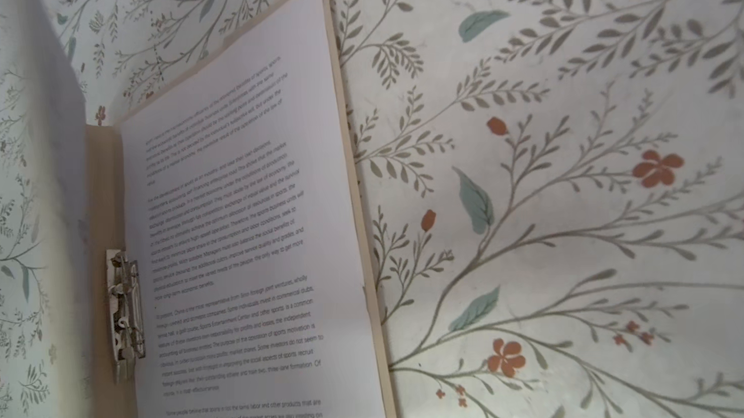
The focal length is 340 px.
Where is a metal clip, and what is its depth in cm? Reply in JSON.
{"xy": [123, 270], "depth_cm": 26.5}
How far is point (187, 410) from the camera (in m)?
0.228
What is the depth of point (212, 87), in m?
0.235
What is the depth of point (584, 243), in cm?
13.6
